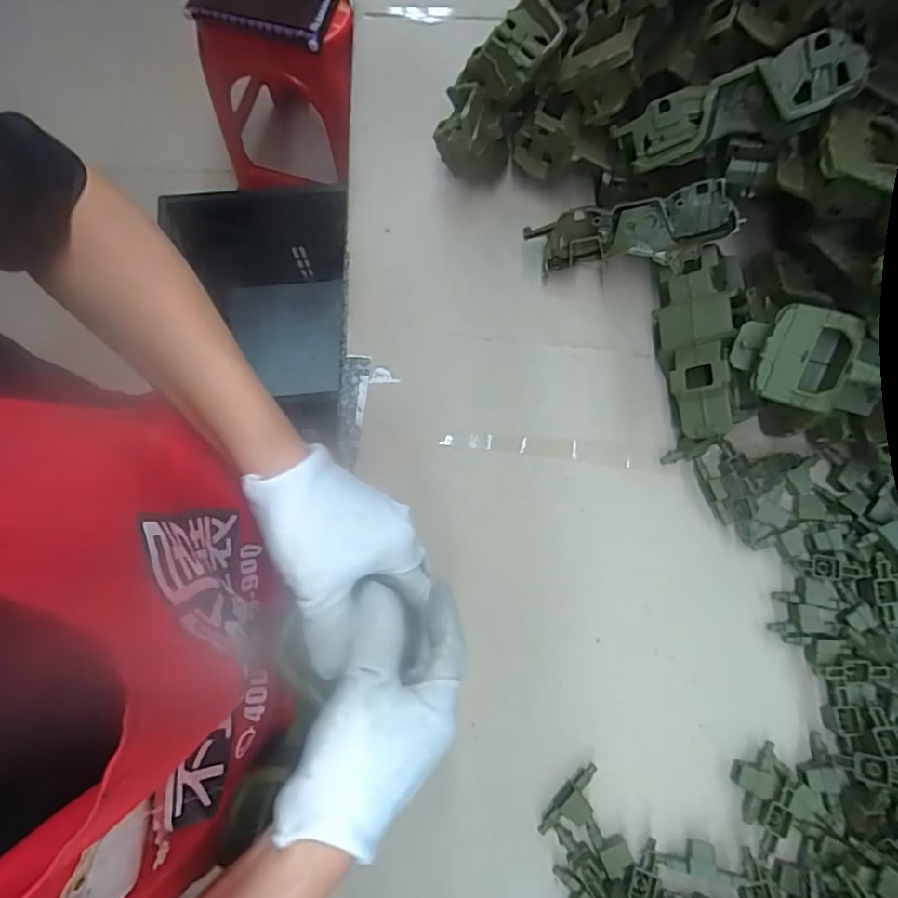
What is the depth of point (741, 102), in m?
0.431
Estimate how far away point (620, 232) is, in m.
0.525
